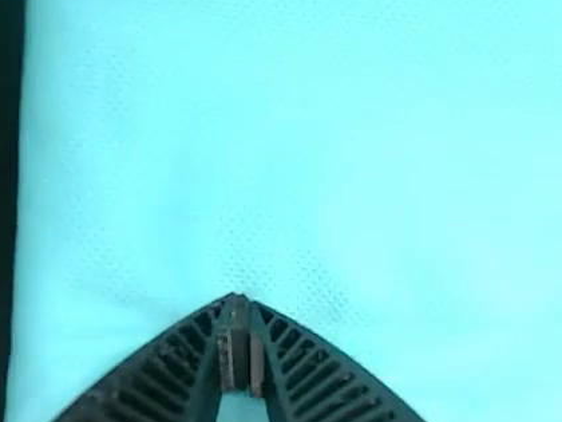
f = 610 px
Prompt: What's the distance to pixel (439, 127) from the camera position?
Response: ~0.154 meters

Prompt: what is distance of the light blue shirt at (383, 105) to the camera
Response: ~0.152 meters

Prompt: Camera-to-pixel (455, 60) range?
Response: ~0.154 meters

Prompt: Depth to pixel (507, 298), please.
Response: ~0.157 meters

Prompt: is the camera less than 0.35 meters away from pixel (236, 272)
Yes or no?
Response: yes

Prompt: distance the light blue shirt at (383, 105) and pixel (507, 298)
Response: ~0.059 meters

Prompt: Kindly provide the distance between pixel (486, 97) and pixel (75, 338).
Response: ~0.117 meters

